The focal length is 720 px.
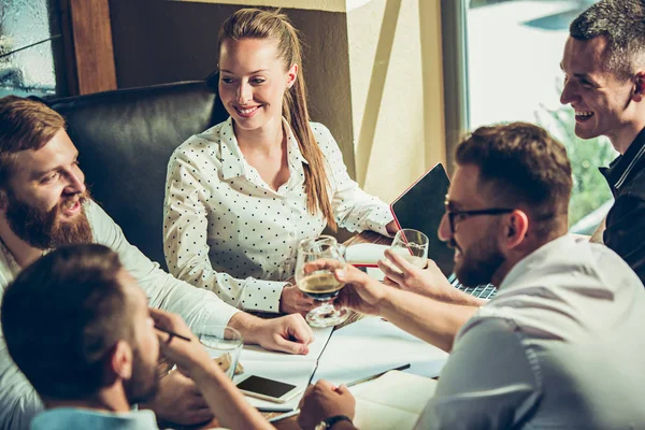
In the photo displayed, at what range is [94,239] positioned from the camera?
6.06ft

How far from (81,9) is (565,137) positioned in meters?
2.06

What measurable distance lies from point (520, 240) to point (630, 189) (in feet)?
1.81

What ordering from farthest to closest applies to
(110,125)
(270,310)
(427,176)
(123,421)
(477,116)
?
1. (477,116)
2. (110,125)
3. (427,176)
4. (270,310)
5. (123,421)

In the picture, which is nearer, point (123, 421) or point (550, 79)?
point (123, 421)

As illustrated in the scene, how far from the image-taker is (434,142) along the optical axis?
113 inches

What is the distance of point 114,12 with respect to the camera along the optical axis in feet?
10.3

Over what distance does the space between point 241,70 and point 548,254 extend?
1.17 m

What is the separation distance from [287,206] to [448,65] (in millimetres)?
1068

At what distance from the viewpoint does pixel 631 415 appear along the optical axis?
1.03m

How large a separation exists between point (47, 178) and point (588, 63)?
1.36 meters

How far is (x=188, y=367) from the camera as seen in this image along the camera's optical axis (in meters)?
1.14

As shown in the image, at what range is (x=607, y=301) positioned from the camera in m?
1.09

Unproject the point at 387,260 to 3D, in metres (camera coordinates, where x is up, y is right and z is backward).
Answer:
(-0.11, 0.15, -1.66)

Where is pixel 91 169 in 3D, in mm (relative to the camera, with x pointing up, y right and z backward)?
(151, -760, -2365)

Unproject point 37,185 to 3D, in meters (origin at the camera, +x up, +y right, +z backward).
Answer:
(0.07, -0.66, -1.65)

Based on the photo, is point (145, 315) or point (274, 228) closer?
point (145, 315)

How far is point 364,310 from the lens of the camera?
1.61 m

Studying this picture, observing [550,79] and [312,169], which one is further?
[550,79]

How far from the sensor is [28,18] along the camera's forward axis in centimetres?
298

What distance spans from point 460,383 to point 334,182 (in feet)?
4.44

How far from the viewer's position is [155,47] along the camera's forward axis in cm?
305

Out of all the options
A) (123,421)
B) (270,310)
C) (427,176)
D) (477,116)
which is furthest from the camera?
(477,116)
